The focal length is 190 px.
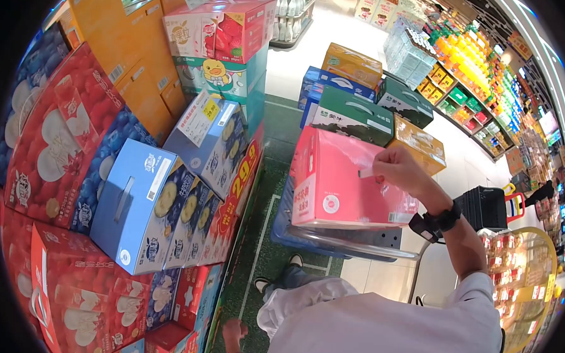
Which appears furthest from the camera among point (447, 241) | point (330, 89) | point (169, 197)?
point (330, 89)

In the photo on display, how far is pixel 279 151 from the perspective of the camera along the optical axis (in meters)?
1.675

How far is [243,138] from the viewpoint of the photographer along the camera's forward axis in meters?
0.746

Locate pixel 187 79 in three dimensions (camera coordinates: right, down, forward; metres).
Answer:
(-0.323, -0.332, 0.540)

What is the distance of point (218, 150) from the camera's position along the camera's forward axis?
1.814 ft

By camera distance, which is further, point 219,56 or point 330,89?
point 330,89

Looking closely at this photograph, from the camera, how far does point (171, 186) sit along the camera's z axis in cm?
35.7

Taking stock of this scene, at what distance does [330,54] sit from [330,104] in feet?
1.076

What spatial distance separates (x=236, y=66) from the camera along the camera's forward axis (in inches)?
18.10

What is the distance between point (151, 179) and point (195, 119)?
22.3 centimetres

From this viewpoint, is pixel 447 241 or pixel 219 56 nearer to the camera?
pixel 447 241

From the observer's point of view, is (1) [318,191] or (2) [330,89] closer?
(1) [318,191]

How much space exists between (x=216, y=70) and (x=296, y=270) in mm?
1134

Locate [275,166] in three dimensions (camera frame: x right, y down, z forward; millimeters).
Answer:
(-61, -86, 1597)

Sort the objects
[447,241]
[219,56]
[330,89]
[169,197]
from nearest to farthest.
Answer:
[447,241] → [169,197] → [219,56] → [330,89]

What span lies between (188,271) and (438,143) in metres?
1.153

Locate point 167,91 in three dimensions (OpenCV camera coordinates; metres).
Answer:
(-0.385, -0.286, 0.520)

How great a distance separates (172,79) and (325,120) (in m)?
0.536

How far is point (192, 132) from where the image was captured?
480mm

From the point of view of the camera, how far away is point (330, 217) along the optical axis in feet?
1.061

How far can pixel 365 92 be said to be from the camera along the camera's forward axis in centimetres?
77.1

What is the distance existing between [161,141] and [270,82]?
160.6 centimetres

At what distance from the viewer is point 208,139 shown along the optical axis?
0.529 m
